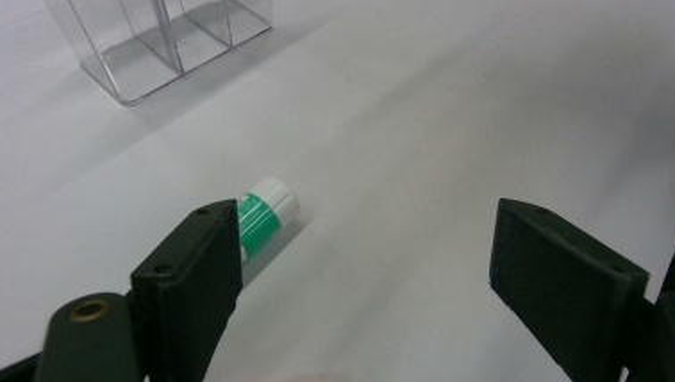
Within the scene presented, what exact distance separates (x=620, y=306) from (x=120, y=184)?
22.0 cm

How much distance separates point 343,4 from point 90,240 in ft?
0.851

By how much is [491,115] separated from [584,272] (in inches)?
8.47

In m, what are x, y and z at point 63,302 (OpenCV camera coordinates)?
(-0.123, 0.050, 0.171)

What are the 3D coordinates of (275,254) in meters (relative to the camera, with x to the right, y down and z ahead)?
(-0.031, 0.032, 0.194)

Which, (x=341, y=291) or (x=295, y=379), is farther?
(x=341, y=291)

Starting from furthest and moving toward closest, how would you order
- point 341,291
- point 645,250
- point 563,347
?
point 645,250 > point 341,291 > point 563,347

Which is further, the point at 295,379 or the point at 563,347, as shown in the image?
the point at 295,379

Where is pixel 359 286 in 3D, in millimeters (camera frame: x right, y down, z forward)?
(11, 47, 188)

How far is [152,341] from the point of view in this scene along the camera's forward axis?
0.222ft

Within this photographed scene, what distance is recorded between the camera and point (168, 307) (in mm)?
66

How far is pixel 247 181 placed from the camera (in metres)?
0.217

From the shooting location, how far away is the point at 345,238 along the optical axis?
20.2 centimetres

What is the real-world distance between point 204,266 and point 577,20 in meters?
0.397

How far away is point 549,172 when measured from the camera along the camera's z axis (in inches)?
9.49

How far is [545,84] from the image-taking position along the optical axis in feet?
0.950

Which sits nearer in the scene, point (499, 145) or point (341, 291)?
point (341, 291)

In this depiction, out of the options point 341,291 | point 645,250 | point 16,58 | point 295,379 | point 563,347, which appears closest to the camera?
point 563,347

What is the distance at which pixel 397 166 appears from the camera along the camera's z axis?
233mm

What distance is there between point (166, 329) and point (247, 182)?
15.4cm

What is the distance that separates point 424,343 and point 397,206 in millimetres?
74

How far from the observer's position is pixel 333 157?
0.232 m

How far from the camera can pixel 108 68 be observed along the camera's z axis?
0.709 ft
